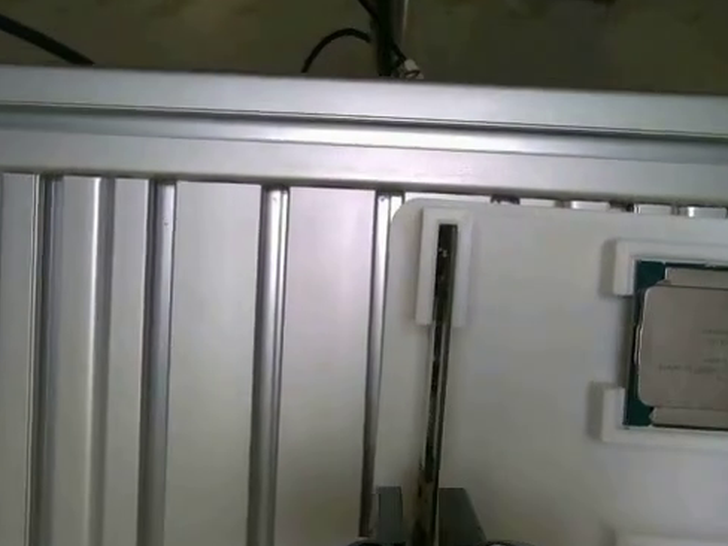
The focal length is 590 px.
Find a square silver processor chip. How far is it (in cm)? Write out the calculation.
Position in the image: (704, 360)
Edge pixels: (699, 425), (713, 283)
Apparent size = sqrt((713 - 699)**2 + (425 - 283)**2) = 143 px
Physical size ~ 4.4 cm
Distance from the camera = focal length * physical size / apparent size = 590 * 4.4 / 143 = 18.2 cm
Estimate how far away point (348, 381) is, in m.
0.20
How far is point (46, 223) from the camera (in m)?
0.21
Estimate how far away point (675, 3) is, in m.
1.04
